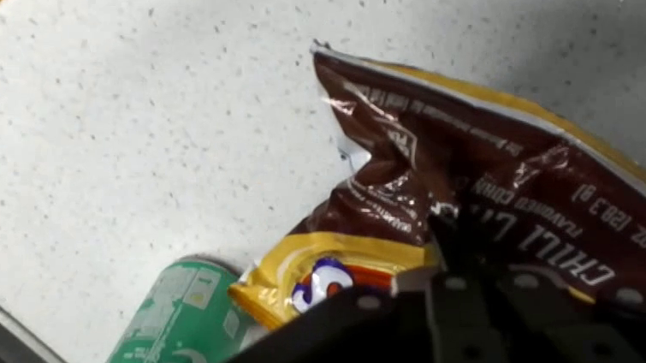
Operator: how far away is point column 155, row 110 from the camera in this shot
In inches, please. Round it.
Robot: 12 inches
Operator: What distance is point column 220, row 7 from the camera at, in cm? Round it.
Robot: 27 centimetres
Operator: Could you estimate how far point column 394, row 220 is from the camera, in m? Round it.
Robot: 0.16 metres
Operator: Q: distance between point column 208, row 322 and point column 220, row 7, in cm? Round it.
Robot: 15 centimetres
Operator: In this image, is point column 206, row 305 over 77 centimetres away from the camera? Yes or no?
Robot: no
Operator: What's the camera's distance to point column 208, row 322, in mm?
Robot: 310 millimetres
